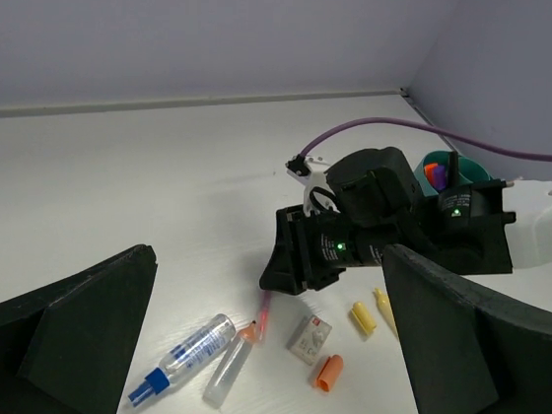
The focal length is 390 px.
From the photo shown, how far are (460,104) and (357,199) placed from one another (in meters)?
0.691

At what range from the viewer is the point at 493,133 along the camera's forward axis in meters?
0.835

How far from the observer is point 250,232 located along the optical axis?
56.5cm

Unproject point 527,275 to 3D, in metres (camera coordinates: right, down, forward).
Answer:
(0.442, 0.120, 0.661)

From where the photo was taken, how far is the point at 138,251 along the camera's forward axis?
13.8cm

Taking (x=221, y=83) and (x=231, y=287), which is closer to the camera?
(x=231, y=287)

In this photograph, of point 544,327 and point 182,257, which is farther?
point 182,257

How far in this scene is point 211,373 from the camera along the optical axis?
42.7 cm

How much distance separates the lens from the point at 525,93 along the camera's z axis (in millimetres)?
761

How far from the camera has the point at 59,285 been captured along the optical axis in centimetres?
10.3

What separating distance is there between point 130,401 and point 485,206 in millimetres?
390

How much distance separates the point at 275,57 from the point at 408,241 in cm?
53.2

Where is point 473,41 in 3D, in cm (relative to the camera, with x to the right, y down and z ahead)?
(43.6, -36.4, 83.8)

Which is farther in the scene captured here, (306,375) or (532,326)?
(306,375)

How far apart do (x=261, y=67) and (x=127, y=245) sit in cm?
44.6

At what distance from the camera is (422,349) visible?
0.110 meters

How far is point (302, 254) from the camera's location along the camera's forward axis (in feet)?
1.393

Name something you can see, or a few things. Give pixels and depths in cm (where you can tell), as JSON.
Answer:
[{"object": "blue-white pen", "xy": [183, 357], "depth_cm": 41.3}, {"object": "orange stub", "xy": [327, 371], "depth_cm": 44.6}, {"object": "clear orange-tipped tube", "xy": [229, 367]}, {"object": "white eraser", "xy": [309, 338], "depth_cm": 46.8}]
